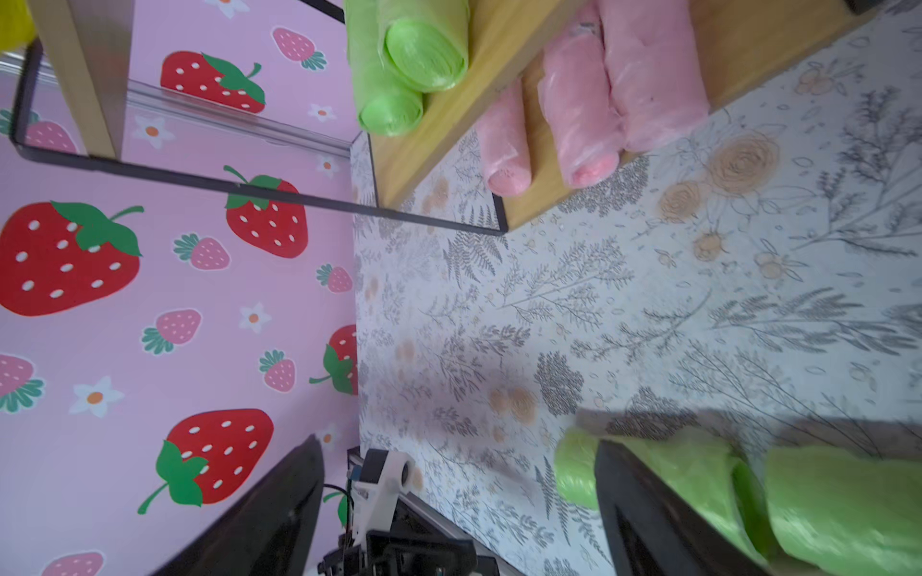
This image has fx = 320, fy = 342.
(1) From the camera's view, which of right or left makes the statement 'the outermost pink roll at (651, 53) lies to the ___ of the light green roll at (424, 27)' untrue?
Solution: left
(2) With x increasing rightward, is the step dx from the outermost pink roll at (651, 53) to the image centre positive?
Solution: no
